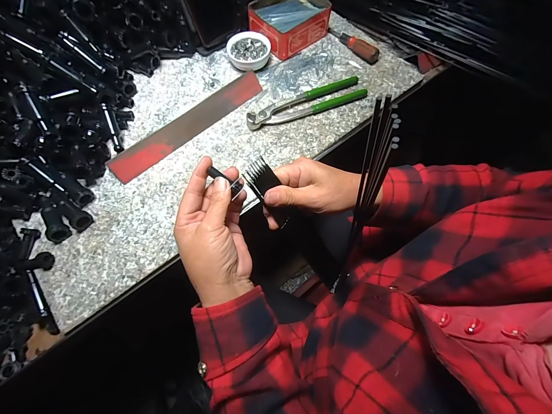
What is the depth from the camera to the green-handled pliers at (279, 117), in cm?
41.0
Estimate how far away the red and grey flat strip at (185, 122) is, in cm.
39.0
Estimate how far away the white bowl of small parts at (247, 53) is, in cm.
44.8
